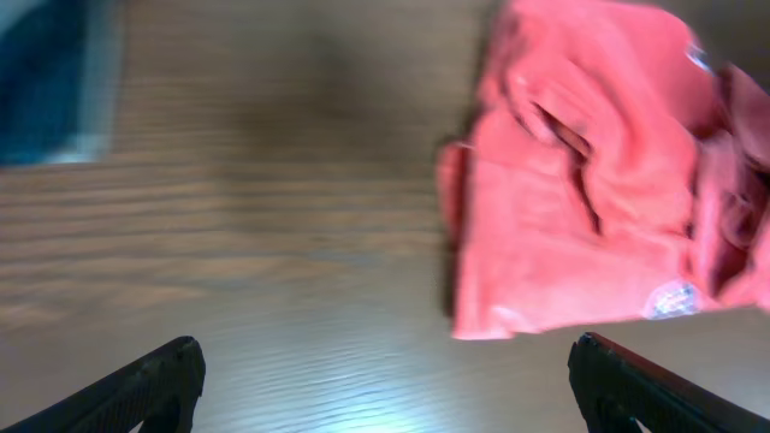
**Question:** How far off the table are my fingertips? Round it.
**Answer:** 6 in

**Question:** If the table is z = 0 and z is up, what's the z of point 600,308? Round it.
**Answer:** 1 in

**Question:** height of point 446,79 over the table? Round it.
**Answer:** 0 in

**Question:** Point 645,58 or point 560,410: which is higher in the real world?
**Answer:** point 645,58

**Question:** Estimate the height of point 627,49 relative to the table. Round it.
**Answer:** 2 in

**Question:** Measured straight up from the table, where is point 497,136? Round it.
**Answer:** 1 in

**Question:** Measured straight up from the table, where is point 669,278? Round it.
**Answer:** 1 in

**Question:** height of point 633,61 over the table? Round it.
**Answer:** 2 in

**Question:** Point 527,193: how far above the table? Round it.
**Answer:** 1 in

